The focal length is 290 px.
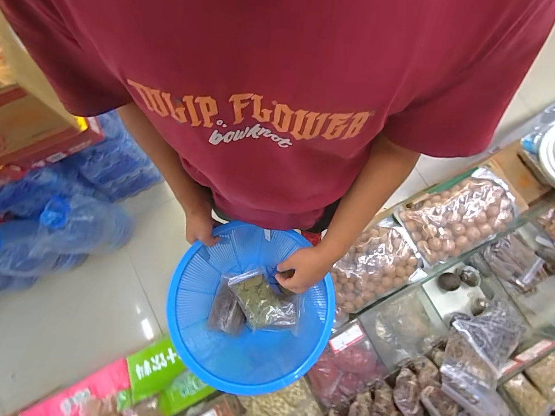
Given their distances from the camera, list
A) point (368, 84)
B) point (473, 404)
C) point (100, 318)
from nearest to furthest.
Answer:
1. point (368, 84)
2. point (473, 404)
3. point (100, 318)

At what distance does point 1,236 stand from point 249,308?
1.08 metres

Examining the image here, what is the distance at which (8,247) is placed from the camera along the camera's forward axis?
109.5cm

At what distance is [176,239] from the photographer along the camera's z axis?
147.8cm

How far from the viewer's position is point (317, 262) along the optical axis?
1.734 ft

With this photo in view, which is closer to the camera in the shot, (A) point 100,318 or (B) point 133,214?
(B) point 133,214

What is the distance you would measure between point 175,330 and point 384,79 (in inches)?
22.48

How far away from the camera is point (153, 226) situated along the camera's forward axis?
4.800 feet

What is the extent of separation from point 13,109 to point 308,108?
0.84m

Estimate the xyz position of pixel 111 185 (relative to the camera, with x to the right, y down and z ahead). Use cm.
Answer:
(-76.0, -10.4, 130.9)

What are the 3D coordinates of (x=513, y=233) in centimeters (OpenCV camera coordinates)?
(71.3, 7.7, 86.0)

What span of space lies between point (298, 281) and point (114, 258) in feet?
6.59

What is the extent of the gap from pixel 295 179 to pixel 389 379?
655 mm

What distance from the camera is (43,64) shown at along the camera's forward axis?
1.017ft

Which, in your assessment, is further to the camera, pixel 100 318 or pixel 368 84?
pixel 100 318

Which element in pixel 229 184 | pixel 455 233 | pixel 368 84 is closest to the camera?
pixel 368 84

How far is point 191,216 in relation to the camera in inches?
23.67

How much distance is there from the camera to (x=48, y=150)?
89.0cm

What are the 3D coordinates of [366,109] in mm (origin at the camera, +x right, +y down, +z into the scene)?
(78, -86, 250)

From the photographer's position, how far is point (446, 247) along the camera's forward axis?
2.676ft

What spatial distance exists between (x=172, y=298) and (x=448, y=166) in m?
1.17

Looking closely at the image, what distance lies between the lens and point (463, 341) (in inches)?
28.15

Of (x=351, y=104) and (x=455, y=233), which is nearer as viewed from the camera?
(x=351, y=104)
